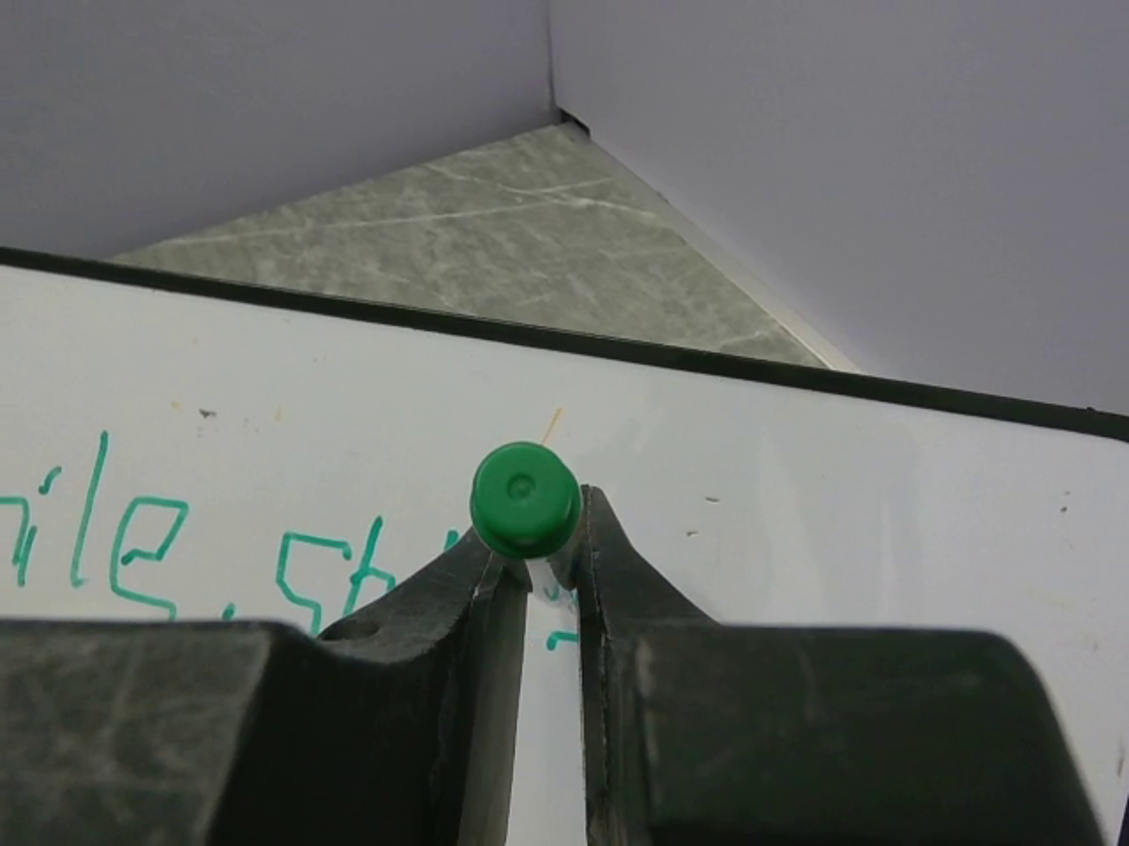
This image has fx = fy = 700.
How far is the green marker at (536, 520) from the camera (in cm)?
9.6
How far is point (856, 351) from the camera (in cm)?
47.5
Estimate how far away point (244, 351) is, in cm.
21.1
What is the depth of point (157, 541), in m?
0.21
